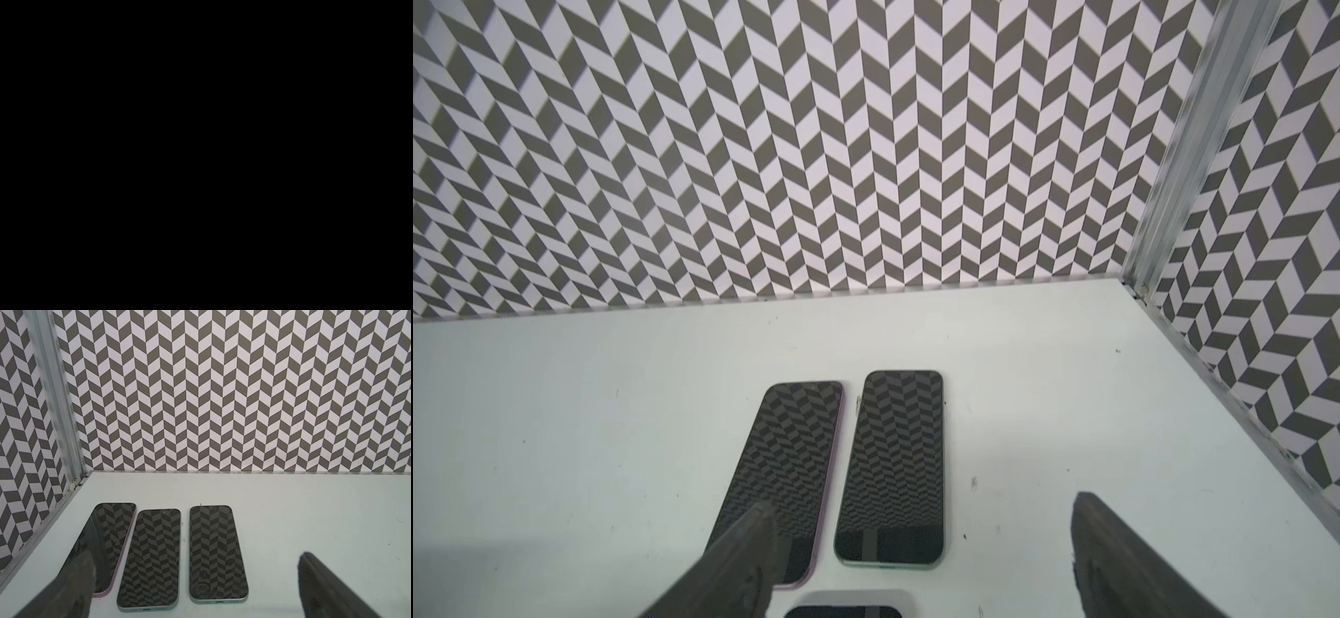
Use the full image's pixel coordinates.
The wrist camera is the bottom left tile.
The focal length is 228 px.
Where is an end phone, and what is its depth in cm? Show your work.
Location: (217, 551)
Edge pixels: (189, 555), (241, 553)
Size in pixels = sqrt((241 - 189)**2 + (555 - 553)**2) = 52 px
Real size ~ 7.2 cm
Depth = focal length * real size / size in pixels = 228 * 7.2 / 52 = 31.6 cm
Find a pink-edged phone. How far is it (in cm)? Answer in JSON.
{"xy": [103, 542], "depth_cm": 33.2}
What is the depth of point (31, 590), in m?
0.287
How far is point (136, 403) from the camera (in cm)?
49.6
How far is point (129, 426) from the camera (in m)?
0.516
